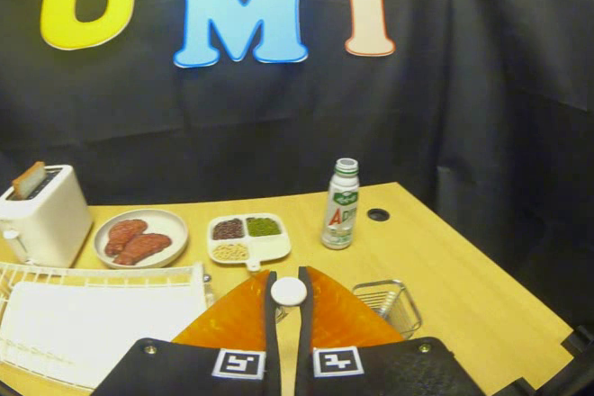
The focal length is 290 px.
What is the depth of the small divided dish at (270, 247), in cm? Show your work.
Real size ~ 15.7 cm
Opposite edges: (207, 245), (289, 240)
Apparent size = sqrt((289 - 207)**2 + (245 - 240)**2) = 82 px
Distance = focal length * real size / apparent size = 290 * 15.7 / 82 = 55.5 cm
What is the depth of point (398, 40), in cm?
87.8
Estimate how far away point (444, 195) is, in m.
0.95
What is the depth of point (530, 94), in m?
0.65
